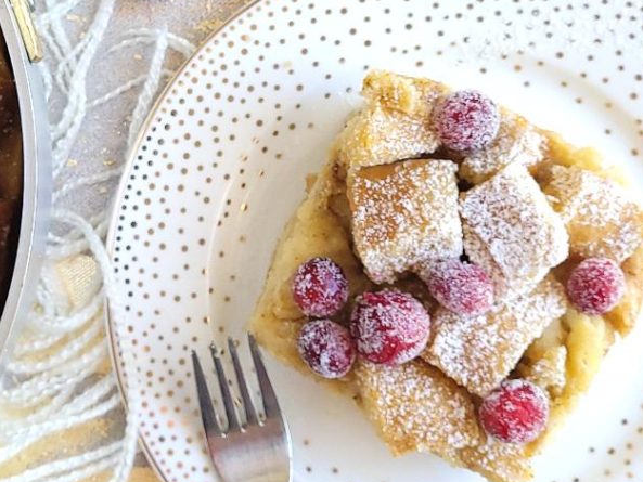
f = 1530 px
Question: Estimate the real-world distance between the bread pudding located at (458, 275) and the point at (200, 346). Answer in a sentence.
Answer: The estimated distance from the point at (200, 346) to the bread pudding located at (458, 275) is 8 centimetres.

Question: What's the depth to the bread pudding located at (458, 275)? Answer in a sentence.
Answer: The camera is separated from the bread pudding located at (458, 275) by 39 centimetres.

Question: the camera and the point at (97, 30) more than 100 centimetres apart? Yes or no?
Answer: no

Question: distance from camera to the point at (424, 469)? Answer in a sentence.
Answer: The distance between the lens and the point at (424, 469) is 42 centimetres.

